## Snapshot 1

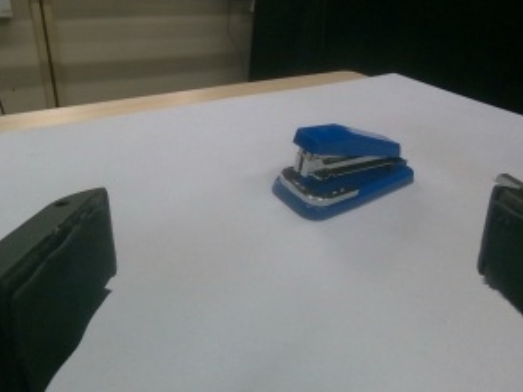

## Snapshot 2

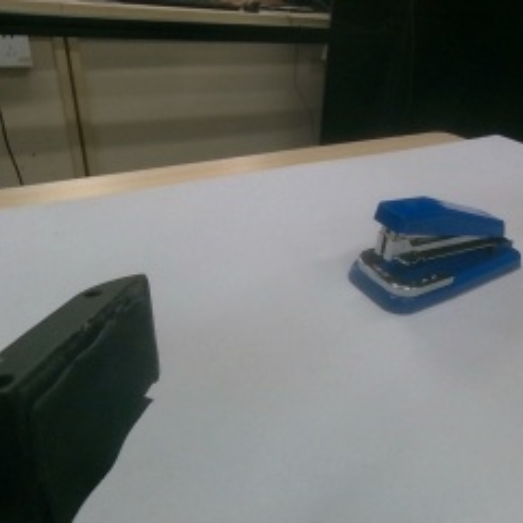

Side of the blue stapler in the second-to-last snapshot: right.
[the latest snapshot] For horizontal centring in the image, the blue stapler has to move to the left.
